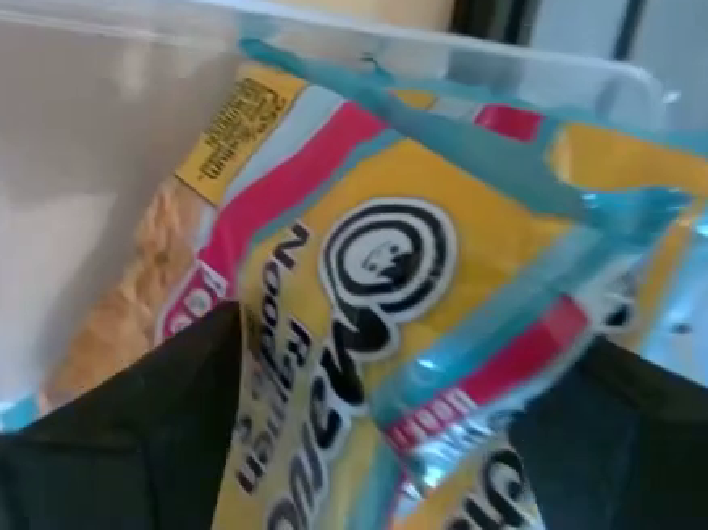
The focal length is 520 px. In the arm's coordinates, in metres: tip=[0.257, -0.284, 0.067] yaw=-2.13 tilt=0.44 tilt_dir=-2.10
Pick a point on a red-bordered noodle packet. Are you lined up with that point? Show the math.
Red-bordered noodle packet: at (383, 304)
Going straight down, the gripper lands at: (233, 223)
Error right in the picture: about -0.007 m, after correcting for the viewing angle (in raw pixels, the point is right of the landing spot)
Error up in the picture: about 0.017 m, after correcting for the viewing angle (in raw pixels, the point is below the landing spot)
Picture right, in the arm's axes = (cos(yaw), sin(yaw)) = (cos(-2.13), sin(-2.13)) = (-0.531, -0.848)
Picture up, in the arm's axes = (-sin(yaw), cos(yaw)) = (0.848, -0.531)
Move = error right * picture right + error up * picture up = -0.007 * (-0.531, -0.848) + 0.017 * (0.848, -0.531) = (0.018, -0.003) m
New position = tip + move = (0.257, -0.284) + (0.018, -0.003) = (0.275, -0.287) m
Length of the move = sqrt(0.018^2 + (-0.003)^2) = 0.018 m
Lined up (within 0.02 m)? 0.018 < 0.02, so yes
